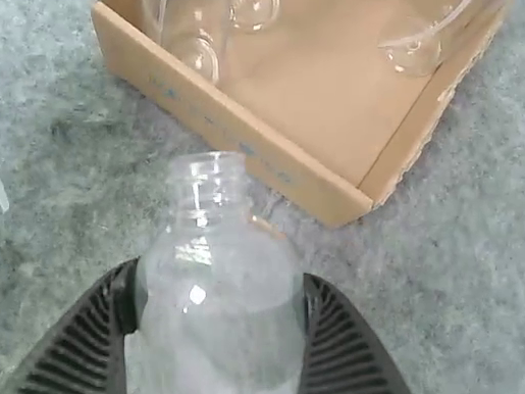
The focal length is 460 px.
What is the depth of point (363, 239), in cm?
25.1
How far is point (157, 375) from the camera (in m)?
0.12
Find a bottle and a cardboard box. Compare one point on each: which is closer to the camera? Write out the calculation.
Bottle: pixel (219, 299), depth ~ 11.4 cm
Cardboard box: pixel (330, 126), depth ~ 27.0 cm
Compare the depths: 11.4 < 27.0
Closer to the camera: bottle
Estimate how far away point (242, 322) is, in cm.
11.4
